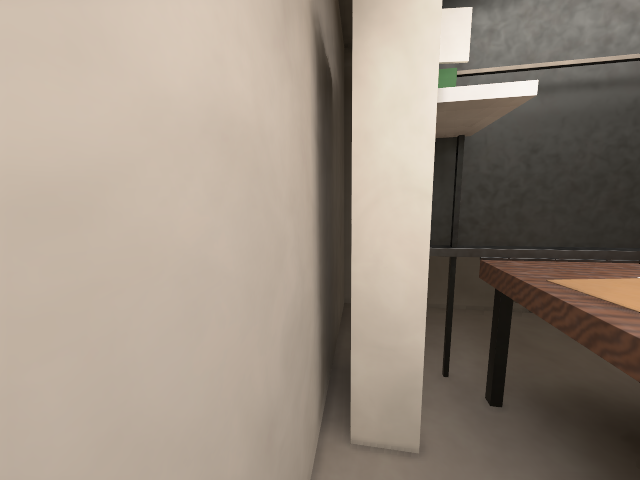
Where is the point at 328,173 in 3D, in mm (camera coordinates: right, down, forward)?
(48, -375, 1418)

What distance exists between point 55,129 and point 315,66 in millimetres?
1065

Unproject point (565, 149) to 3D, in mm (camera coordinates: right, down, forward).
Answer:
(1319, -486, 1350)

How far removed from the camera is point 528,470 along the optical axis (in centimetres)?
102.8

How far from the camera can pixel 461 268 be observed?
2506mm

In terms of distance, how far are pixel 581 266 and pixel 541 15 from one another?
1.280 meters

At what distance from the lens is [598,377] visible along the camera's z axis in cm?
155.8

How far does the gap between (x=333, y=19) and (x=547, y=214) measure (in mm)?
1716

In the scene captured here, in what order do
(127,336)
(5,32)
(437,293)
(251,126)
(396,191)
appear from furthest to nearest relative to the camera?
(437,293)
(396,191)
(251,126)
(127,336)
(5,32)

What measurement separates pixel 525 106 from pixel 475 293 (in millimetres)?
1773

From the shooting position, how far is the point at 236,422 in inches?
15.82

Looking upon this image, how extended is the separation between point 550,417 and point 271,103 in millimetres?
1897

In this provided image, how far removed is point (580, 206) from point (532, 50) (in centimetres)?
86.8

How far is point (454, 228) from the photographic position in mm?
1441

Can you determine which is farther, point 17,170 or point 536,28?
point 536,28

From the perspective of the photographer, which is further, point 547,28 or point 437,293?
point 437,293

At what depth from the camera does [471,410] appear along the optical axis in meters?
1.326

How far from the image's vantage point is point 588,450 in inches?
43.56

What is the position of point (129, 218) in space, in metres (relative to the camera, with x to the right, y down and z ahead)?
(-0.162, -0.018, 0.214)

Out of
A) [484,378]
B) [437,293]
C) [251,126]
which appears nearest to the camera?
[251,126]

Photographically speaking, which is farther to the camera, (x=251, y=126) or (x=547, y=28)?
(x=547, y=28)

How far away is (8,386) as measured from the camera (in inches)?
5.58

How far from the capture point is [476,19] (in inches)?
52.41
